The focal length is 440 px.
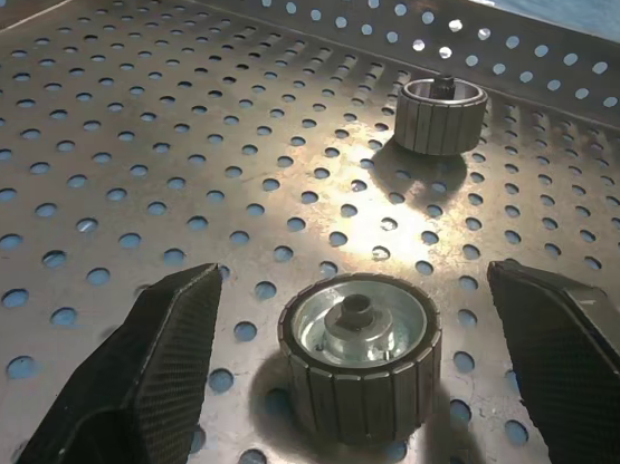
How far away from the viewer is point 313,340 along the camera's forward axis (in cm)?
9.8

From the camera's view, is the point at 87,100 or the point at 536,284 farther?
the point at 87,100

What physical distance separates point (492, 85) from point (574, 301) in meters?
0.201

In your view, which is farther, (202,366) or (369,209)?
(369,209)

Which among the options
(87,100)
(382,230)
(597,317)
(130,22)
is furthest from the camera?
(130,22)

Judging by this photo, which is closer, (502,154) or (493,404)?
(493,404)

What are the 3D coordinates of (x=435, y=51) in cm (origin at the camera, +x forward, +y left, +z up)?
(24.3, -6.9, 10.0)

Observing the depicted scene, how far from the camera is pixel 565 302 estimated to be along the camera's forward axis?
0.075 metres

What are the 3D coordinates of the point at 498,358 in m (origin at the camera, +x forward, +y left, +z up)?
(0.127, -0.055, -0.037)

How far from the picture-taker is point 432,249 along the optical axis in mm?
156

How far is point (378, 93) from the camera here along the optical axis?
0.735 feet

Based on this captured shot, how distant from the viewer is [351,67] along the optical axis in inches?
9.36

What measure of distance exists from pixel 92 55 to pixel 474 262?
19.6 cm

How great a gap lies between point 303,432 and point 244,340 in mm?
29

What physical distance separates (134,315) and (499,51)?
0.235m

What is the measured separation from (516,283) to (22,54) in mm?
229

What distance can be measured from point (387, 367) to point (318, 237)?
70mm

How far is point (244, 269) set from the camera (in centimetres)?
13.9

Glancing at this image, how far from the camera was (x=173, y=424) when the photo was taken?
0.072 m

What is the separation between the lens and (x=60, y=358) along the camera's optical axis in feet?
0.366

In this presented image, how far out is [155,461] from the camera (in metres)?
0.064

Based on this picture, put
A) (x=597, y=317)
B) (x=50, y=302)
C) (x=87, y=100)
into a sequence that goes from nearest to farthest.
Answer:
(x=597, y=317), (x=50, y=302), (x=87, y=100)

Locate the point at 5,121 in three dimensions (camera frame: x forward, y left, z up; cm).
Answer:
(17.0, 11.9, 4.4)
